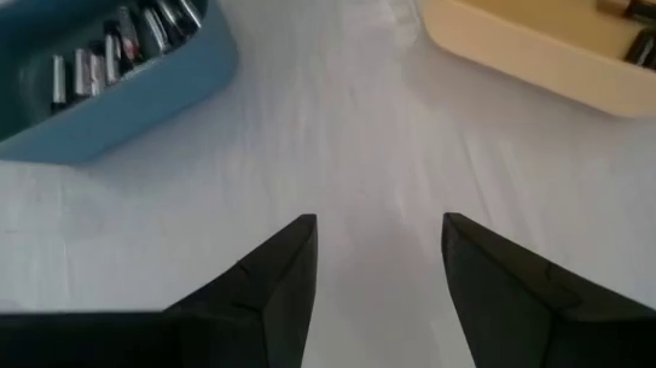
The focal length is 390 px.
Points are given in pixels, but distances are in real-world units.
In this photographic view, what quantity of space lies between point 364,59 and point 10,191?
23.4 cm

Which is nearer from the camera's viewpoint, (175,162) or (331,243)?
(331,243)

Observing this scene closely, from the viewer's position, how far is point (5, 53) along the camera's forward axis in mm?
253

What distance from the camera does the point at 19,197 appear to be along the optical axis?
24.8 centimetres

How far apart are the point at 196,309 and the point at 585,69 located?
7.25 inches

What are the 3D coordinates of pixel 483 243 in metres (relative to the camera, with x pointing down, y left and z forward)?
(0.013, -0.034, 0.083)

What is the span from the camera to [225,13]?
252 millimetres

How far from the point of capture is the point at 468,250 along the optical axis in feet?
0.282

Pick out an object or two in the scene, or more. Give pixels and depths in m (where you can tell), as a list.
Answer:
- orange tray (563, 38)
- slate-blue tray (92, 52): 0.253 m

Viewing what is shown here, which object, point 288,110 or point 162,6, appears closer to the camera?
point 288,110

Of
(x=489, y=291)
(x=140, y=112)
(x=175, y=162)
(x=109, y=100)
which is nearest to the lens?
(x=489, y=291)

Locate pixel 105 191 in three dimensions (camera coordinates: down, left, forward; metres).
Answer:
(0.004, 0.133, 0.240)

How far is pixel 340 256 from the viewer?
212 mm

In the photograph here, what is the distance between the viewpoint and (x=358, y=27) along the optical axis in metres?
0.236

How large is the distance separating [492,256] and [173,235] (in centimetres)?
19.5

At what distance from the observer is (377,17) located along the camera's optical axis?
0.235m

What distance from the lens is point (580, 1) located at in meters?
0.215

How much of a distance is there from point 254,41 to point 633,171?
22.9 centimetres
